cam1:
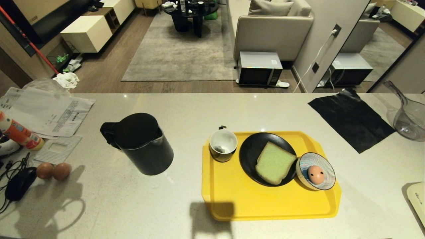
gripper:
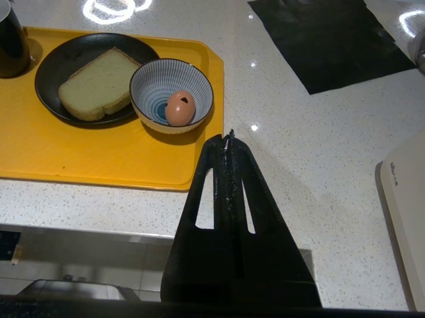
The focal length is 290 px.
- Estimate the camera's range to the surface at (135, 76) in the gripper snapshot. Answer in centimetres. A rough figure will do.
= 37
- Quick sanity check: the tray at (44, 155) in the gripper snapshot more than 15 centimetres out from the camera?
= yes
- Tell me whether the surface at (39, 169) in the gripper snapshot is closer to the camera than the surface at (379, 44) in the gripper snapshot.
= yes
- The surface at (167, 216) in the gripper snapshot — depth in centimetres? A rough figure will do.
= 33
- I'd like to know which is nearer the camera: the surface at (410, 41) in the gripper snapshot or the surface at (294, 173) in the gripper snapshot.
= surface at (294, 173) in the gripper snapshot
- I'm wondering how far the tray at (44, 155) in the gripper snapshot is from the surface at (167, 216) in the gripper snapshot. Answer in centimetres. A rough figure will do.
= 19
